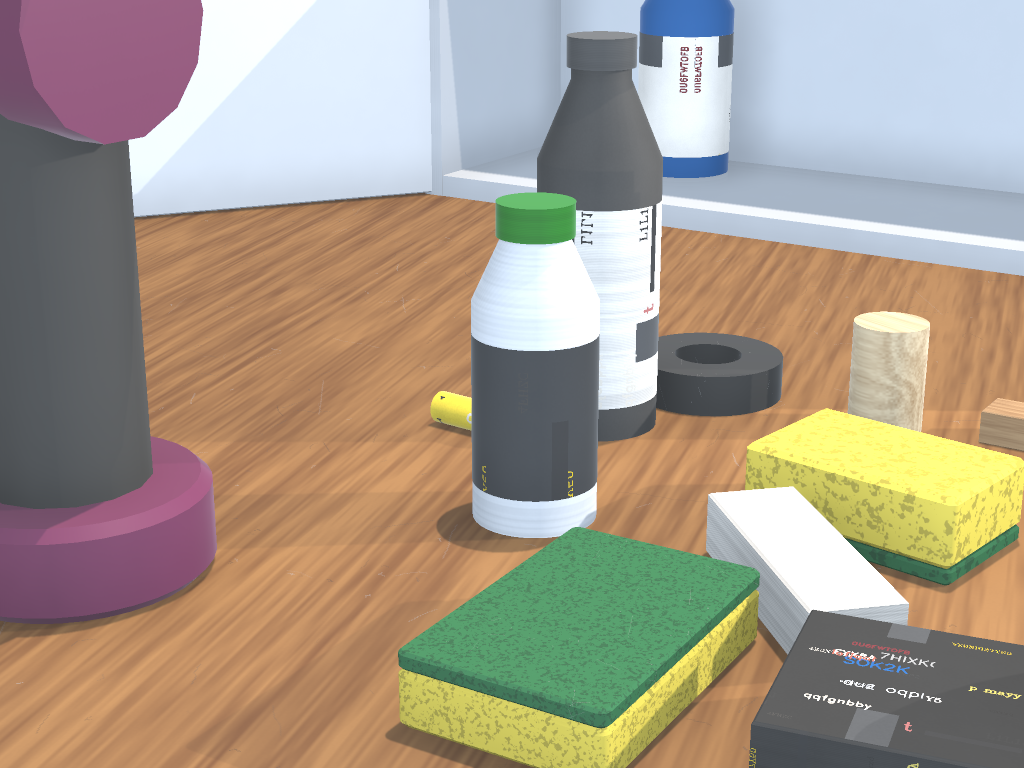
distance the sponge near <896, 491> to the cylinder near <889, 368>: 0.139 m
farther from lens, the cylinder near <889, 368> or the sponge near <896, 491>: The cylinder
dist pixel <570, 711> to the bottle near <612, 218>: 0.288 m
